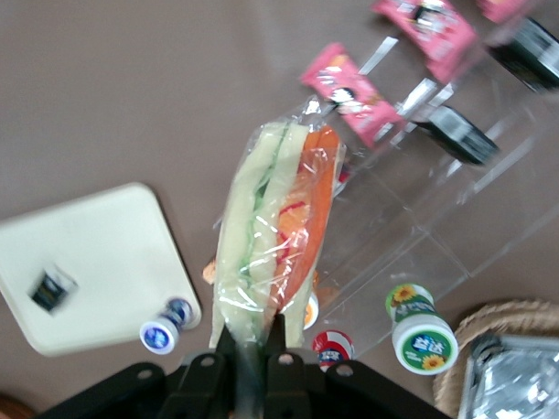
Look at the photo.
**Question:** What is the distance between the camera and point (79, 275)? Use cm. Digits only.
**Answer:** 64.1

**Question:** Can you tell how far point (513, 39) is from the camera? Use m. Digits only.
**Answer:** 0.316

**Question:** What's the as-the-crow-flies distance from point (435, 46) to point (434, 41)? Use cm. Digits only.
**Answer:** 0.5

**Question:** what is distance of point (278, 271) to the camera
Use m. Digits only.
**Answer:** 0.141

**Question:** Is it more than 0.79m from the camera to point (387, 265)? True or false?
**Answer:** false

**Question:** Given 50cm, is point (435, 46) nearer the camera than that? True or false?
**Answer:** true

